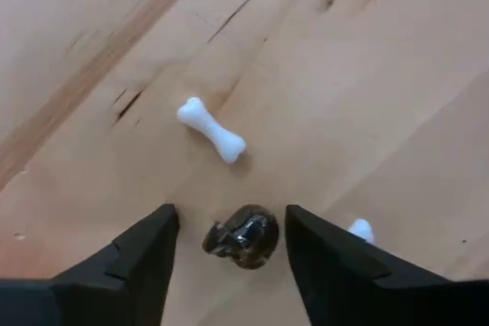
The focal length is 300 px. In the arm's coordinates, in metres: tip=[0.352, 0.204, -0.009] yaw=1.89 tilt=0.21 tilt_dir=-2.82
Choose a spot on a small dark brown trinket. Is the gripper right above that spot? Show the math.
Small dark brown trinket: pixel (242, 236)
Where the gripper would land: (234, 220)
Gap right in the picture ≈ 0.002 m
Gap up in the picture ≈ -0.002 m
Picture right, in the arm's axes = (cos(yaw), sin(yaw)) = (cos(1.89), sin(1.89)) = (-0.314, 0.949)
Picture up, in the arm's axes = (-sin(yaw), cos(yaw)) = (-0.949, -0.314)
Move = gap right * picture right + gap up * picture up = 0.002 * (-0.314, 0.949) + (-0.002) * (-0.949, -0.314) = (0.001, 0.003) m
New position = tip + move = (0.352, 0.204) + (0.001, 0.003) = (0.353, 0.207) m
Distance to move = sqrt(0.001^2 + 0.003^2) = 0.003 m
Lined up (within 0.02 m)? 0.003 < 0.02, so yes
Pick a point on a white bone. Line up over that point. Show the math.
White bone: pixel (211, 129)
Where the gripper would land: (234, 220)
Gap right in the picture ≈ -0.008 m
Gap up in the picture ≈ 0.033 m
Picture right, in the arm's axes = (cos(yaw), sin(yaw)) = (cos(1.89), sin(1.89)) = (-0.314, 0.949)
Picture up, in the arm's axes = (-sin(yaw), cos(yaw)) = (-0.949, -0.314)
Move = gap right * picture right + gap up * picture up = -0.008 * (-0.314, 0.949) + 0.033 * (-0.949, -0.314) = (-0.029, -0.018) m
New position = tip + move = (0.352, 0.204) + (-0.029, -0.018) = (0.323, 0.186) m
Distance to move = sqrt((-0.029)^2 + (-0.018)^2) = 0.034 m
Already lined up (within 0.02 m)? 0.034 >= 0.02, so no
